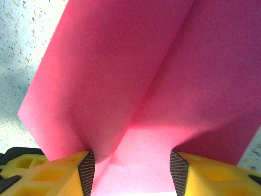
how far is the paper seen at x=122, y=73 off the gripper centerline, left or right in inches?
0.2 inches left

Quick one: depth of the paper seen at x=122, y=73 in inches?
2.6 inches

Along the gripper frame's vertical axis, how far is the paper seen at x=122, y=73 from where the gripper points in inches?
2.1 inches up

